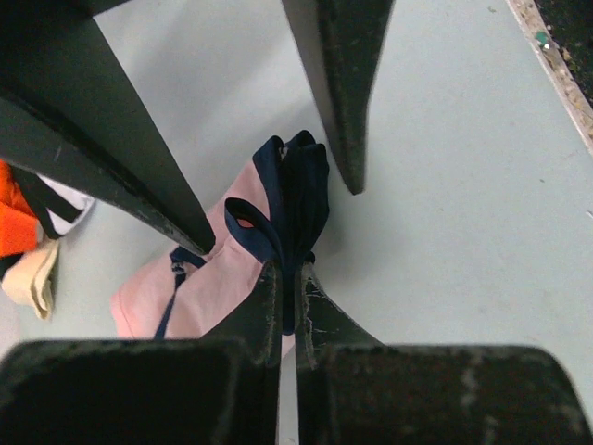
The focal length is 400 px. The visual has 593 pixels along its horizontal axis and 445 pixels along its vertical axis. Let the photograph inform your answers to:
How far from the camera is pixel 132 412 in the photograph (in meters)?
0.031

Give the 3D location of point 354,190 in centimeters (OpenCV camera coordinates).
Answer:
(1.9, -1.0, 12.8)

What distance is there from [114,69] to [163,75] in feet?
0.612

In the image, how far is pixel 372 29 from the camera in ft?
0.255

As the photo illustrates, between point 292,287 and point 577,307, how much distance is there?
0.082 metres

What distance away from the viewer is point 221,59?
230 mm

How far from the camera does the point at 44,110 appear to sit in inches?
2.77

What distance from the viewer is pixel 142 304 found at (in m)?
0.237

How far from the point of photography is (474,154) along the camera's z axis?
0.434 feet

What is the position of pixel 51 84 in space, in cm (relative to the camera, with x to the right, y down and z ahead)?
(-4.6, -2.6, 7.4)

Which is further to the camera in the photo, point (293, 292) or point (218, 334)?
point (293, 292)

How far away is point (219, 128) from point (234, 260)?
80 mm

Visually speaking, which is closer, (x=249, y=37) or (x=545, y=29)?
(x=545, y=29)

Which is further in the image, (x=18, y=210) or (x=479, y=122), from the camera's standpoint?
(x=18, y=210)

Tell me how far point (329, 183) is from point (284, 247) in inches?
1.80

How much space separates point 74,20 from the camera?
0.318 ft

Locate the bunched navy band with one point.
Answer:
[296,199]

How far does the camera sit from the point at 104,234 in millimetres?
354
